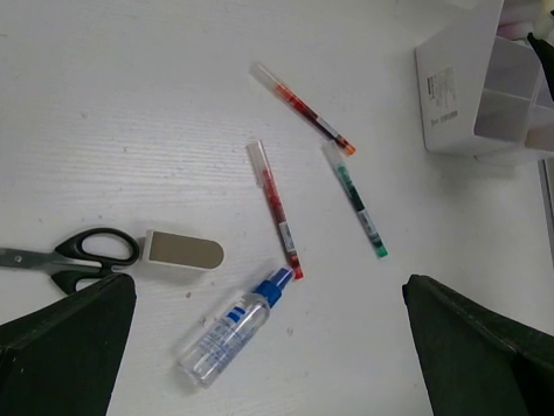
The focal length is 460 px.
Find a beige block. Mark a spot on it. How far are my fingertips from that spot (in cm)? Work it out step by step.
Where the fingertips would meet: pixel (269, 284), depth ≈ 14.9 cm
Beige block: pixel (182, 251), depth ≈ 36.7 cm
Ahead = object depth − fingertip depth = 36.7 − 14.9 = 21.8 cm
Right of the fingertips ≈ -7.8 cm
Down from the fingertips ≈ -0.2 cm
Straight-line distance = √(ahead² + right² + down²) = √(21.8² + (-7.8)² + (-0.2)²) = 23.2 cm
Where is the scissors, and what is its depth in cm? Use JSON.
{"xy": [62, 257], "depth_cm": 35.0}
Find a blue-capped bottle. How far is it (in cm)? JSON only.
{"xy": [232, 331], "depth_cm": 38.6}
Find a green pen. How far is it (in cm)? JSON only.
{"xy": [354, 199], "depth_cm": 50.0}
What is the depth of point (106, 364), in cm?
12.7
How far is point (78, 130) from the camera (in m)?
0.37
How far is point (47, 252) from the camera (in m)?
0.35
